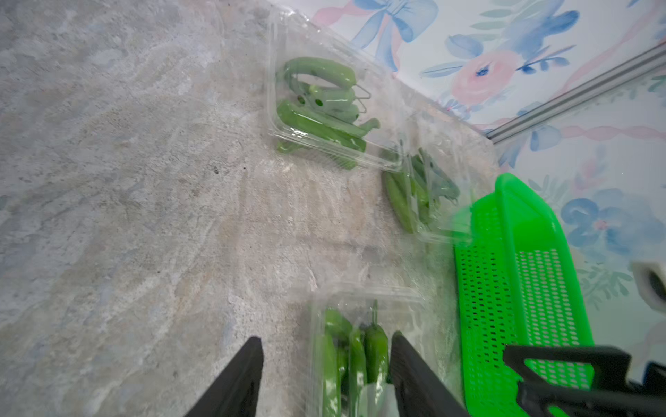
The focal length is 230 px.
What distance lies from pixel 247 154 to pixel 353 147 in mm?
113

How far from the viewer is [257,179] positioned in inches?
9.35

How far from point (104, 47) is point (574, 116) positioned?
87.0 cm

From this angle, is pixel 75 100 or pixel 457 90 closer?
pixel 75 100

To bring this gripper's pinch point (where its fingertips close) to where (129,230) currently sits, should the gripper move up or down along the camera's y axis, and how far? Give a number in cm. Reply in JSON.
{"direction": "up", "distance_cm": 3.8}

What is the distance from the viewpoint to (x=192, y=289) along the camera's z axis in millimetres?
185

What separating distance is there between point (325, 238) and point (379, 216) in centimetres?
9.7

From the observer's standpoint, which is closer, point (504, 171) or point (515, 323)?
point (515, 323)

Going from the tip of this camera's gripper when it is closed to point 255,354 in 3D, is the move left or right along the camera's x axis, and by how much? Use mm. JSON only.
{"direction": "left", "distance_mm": 26}

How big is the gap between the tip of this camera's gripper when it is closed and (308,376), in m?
0.153

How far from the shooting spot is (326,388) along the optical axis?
191 millimetres

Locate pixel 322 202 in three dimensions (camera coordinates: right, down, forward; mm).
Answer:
(-7, -10, 274)

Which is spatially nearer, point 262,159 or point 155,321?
point 155,321

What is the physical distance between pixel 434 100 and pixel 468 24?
0.160 meters

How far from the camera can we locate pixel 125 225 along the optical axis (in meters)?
0.172

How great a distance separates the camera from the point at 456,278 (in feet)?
1.278

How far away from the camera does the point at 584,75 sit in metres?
0.497

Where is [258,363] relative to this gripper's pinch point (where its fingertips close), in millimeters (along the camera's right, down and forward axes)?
(-26, 3, -7)

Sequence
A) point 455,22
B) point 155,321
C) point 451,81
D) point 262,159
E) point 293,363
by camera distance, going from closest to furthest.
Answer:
point 155,321 → point 293,363 → point 262,159 → point 455,22 → point 451,81

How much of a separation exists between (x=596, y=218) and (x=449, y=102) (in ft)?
1.323

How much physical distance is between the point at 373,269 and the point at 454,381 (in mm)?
198

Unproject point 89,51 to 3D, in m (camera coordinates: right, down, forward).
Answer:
(-0.191, -0.121, 0.186)

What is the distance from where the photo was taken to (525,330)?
27.3 centimetres

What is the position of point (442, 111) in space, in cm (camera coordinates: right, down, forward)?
(28.0, -23.2, 57.0)

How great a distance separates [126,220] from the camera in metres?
0.173

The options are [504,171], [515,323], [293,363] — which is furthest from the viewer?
[504,171]

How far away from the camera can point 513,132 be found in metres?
0.635
